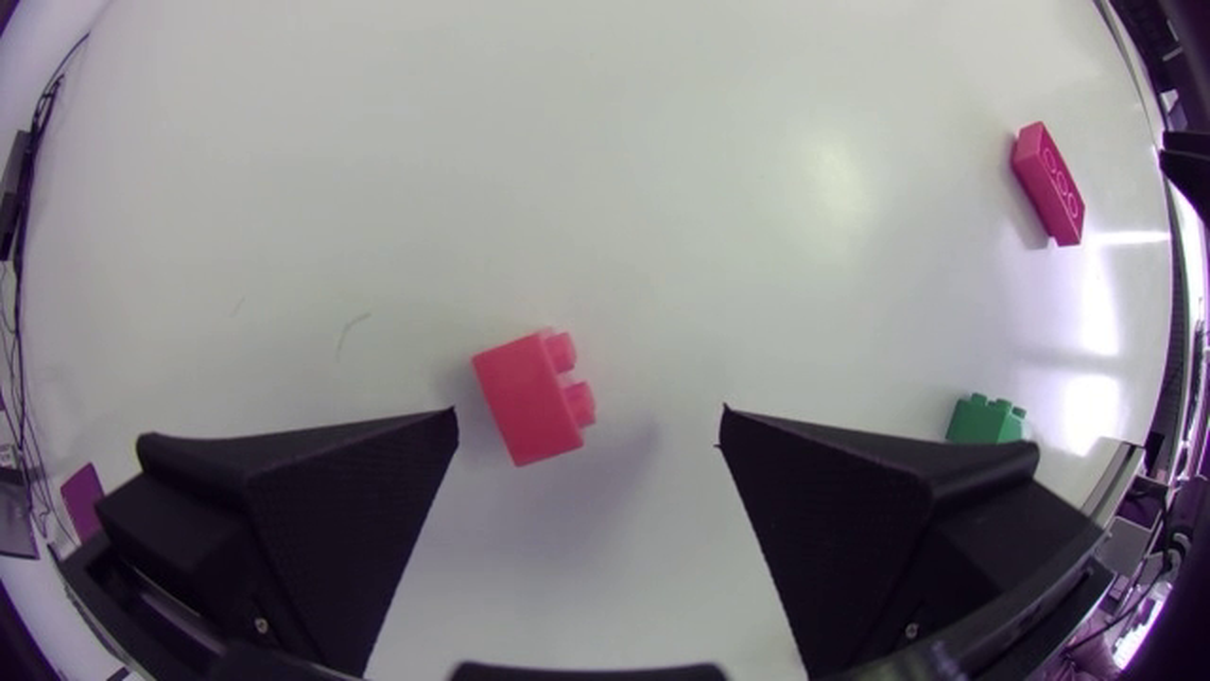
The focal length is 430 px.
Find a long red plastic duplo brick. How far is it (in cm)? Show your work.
Position in the image: (543, 407)
Edges: (517, 341), (559, 452)
Apparent size = sqrt((559 - 517)^2 + (452 - 341)^2) = 119 px
Actual size: about 3.0 cm
Depth = focal length * actual size / apparent size = 430 * 3.0 / 119 = 10.8 cm
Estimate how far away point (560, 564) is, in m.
0.137
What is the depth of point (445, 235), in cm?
13.6
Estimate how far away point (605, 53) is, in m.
0.134
